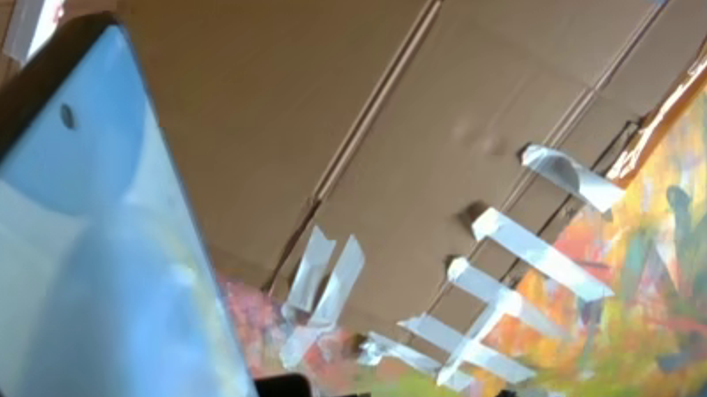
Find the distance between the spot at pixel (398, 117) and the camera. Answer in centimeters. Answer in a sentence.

From the lens, the spot at pixel (398, 117) is about 99.7 centimeters away.

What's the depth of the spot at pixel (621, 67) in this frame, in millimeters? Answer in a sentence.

The distance from the camera to the spot at pixel (621, 67) is 1005 millimeters.

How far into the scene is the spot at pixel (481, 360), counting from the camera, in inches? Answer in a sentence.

The distance between the lens and the spot at pixel (481, 360) is 49.0 inches.

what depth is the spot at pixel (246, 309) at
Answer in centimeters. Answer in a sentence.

Measured from the camera, the spot at pixel (246, 309) is 113.8 centimeters away.

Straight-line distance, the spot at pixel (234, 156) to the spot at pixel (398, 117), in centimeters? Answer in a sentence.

The 3D distance between the spot at pixel (234, 156) and the spot at pixel (398, 117) comes to 28.8 centimeters.

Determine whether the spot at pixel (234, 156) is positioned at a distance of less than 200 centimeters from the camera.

Yes.

